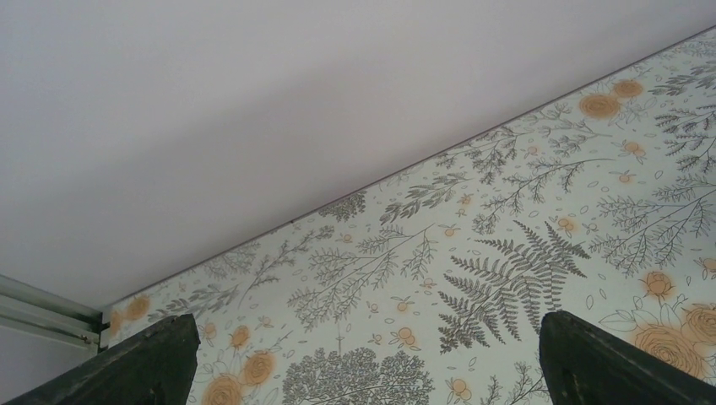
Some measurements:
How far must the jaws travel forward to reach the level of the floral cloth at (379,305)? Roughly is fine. 8 in
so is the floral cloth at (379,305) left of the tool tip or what no
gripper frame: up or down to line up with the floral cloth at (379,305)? down
